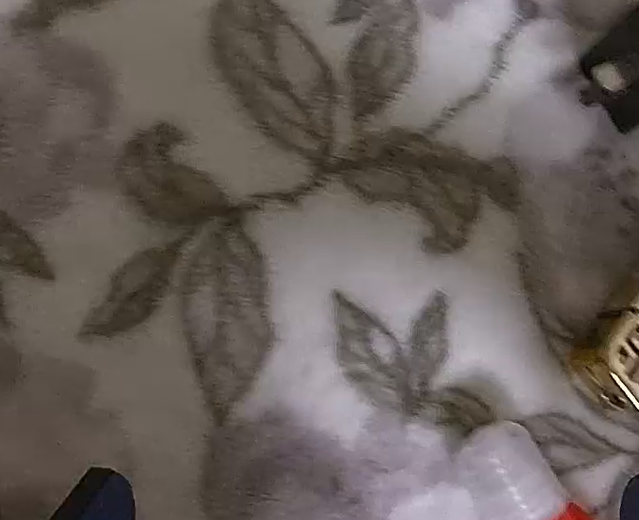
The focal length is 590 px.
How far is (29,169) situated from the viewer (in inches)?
5.03

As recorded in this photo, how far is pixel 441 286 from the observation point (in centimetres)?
13.3

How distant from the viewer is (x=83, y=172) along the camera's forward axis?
0.129m

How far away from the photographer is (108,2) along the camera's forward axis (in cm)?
13.7

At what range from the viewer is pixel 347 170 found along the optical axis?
5.33 inches

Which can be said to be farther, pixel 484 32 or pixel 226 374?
pixel 484 32

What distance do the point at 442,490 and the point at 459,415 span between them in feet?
0.059

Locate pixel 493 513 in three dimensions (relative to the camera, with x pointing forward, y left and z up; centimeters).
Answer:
(11.5, -3.7, -5.5)

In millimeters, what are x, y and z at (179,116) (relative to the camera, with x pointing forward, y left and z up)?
(134, 33, 34)

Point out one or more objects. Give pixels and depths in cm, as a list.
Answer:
- white cap [514, 486]: 11.3 cm
- blanket [186, 131]: 13.3 cm

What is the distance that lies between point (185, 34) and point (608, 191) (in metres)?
0.117

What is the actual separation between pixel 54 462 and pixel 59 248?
4.8 cm

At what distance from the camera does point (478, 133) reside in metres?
0.140

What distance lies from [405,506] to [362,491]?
0.011 metres

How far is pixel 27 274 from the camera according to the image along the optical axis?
124mm

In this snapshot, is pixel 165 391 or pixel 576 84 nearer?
pixel 165 391

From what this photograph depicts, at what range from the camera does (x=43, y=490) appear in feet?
0.379
